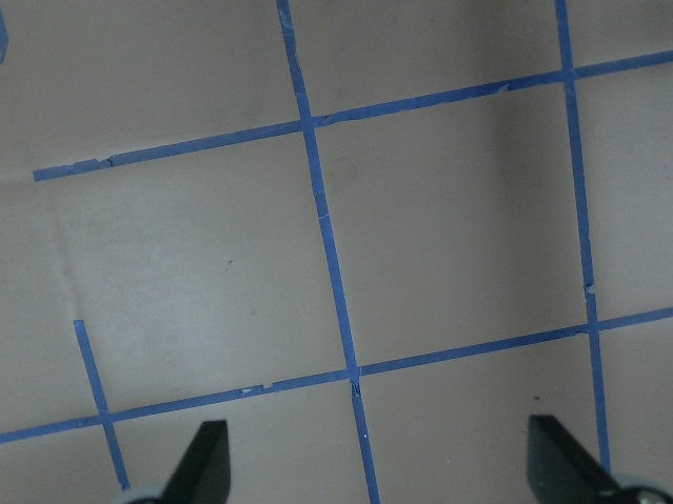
Tell me the distance from the camera to point <415, 100>. Give it in centimeters. No need to be exact. Format: JSON
Answer:
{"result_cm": 44}
From the camera, how far is point <18, 181> in centimeters? No need to be exact. Format: JSON
Answer:
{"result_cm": 44}
So how far away from us is point <191, 128> in this picture in centimeters? No need to be exact. Format: JSON
Answer:
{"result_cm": 44}
what depth is point <61, 404> at
Give it in centimeters. No need to be exact. Format: JSON
Answer:
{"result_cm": 48}
How far would I have to move to get from point <550, 351> to point <351, 424> in a straight line in centimeters? No need to be exact. Format: JSON
Answer:
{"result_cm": 21}
